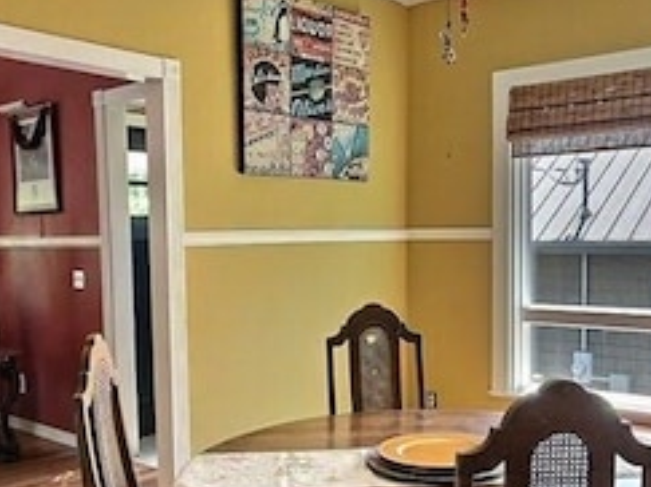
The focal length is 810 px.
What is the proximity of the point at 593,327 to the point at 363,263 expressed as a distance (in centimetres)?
130

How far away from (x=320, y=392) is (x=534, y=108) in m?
1.88

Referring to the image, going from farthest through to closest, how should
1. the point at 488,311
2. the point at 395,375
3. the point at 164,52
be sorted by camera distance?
the point at 488,311 > the point at 164,52 > the point at 395,375

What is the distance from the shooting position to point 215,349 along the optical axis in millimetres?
3841

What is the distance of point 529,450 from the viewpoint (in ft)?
4.42

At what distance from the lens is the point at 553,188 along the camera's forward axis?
4.33 metres

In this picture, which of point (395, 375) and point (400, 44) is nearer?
point (395, 375)

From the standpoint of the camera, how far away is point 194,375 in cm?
375

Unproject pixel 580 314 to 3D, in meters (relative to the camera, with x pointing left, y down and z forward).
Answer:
(-1.35, 0.38, 4.17)

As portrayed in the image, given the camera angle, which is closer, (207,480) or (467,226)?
(207,480)

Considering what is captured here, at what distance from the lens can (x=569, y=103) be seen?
4085 mm

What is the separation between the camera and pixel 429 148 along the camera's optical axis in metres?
4.76

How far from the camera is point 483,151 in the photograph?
178 inches

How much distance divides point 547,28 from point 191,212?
2.07 metres

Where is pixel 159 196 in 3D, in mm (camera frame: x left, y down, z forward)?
(722, -198, 3662)

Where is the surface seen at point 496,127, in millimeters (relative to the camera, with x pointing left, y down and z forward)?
(-948, -630, 4442)

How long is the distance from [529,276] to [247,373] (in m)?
1.63

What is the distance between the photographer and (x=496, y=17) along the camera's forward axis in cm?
443

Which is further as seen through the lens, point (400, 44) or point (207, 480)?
point (400, 44)

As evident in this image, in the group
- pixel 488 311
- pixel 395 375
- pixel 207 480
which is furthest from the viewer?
pixel 488 311

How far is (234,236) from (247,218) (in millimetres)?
122

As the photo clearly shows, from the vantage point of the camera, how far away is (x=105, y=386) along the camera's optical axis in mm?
2125

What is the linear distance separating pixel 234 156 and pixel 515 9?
1.72 meters
